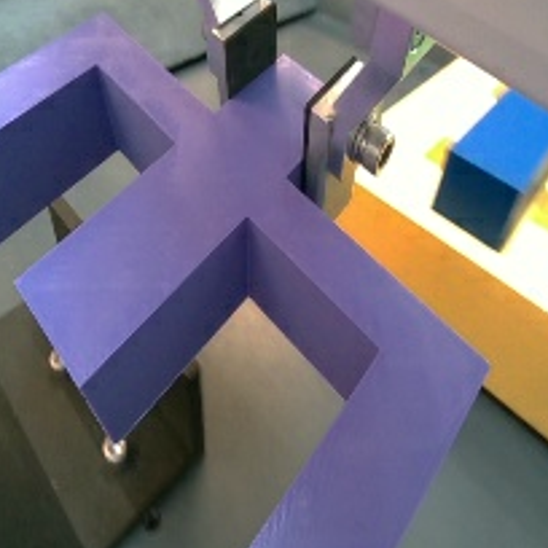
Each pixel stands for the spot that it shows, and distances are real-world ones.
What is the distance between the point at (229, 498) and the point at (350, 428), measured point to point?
As the crow flies, the point at (229, 498) to the point at (350, 428) is 108 millimeters.
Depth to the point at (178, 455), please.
The point at (178, 455) is at a depth of 187 millimeters.
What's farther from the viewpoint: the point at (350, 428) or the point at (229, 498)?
From the camera's viewpoint, the farther of the point at (350, 428) and the point at (229, 498) is the point at (229, 498).
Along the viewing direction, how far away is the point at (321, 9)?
From the viewpoint of this photo, the point at (321, 9) is 545 millimeters away.
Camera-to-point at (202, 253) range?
The point at (202, 253) sits 114 millimeters from the camera.
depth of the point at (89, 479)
The point at (89, 479) is at a depth of 178 millimeters.
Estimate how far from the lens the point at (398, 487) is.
The z-distance from the camera to the point at (398, 487) is 90 millimeters.
